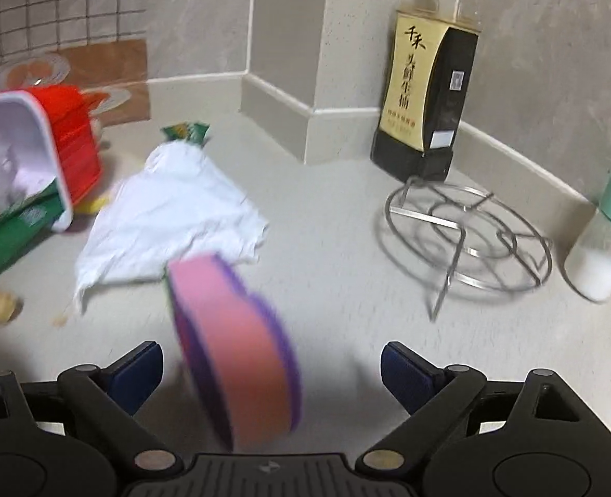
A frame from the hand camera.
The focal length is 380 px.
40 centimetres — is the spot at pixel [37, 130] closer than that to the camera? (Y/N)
Y

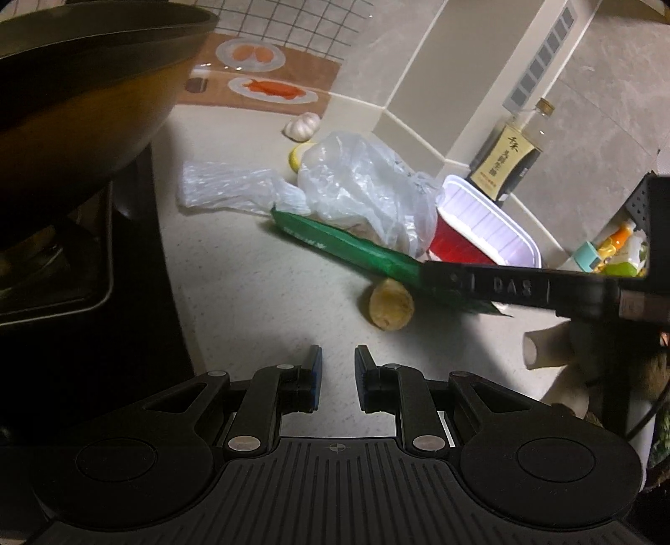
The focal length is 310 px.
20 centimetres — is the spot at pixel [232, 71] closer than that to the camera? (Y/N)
N

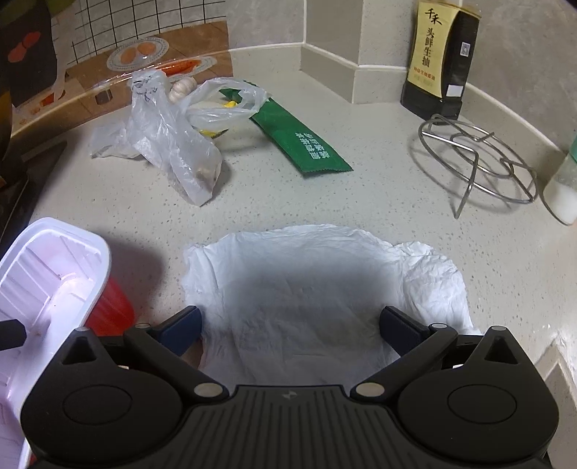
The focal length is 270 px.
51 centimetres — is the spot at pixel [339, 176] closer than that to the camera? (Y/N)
Y

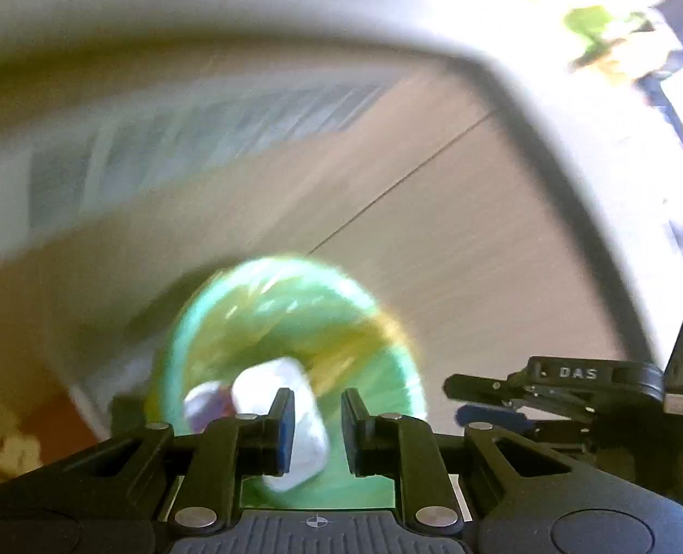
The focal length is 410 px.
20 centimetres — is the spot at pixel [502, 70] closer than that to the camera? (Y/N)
N

